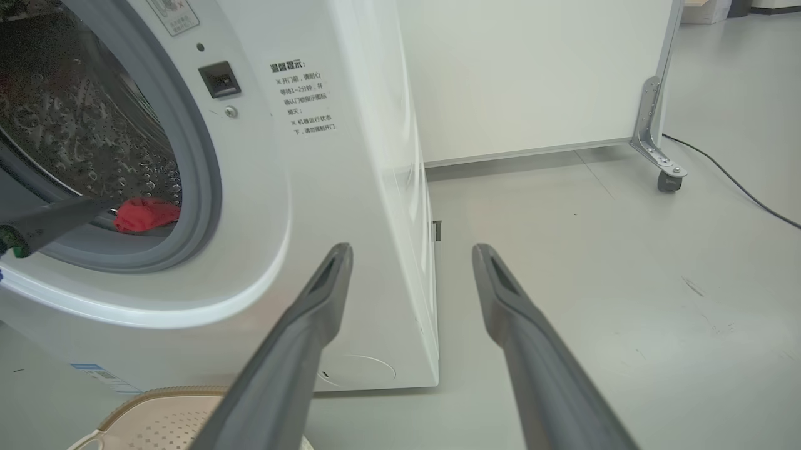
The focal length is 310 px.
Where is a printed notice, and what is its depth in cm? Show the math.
Pixel: (301, 85)
Edge pixels: (281, 101), (330, 92)
Span in pixels = √((330 − 281)² + (101 − 92)²) = 50 px
Real span ≈ 3.3 cm
Depth = focal length × real span / span in pixels = 310 × 3.3 / 50 = 20.5 cm
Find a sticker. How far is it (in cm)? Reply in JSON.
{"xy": [188, 20], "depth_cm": 18.6}
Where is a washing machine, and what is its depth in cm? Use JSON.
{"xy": [223, 107], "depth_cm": 21.9}
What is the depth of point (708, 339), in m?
0.442
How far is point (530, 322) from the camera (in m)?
0.079
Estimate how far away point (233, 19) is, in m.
0.171
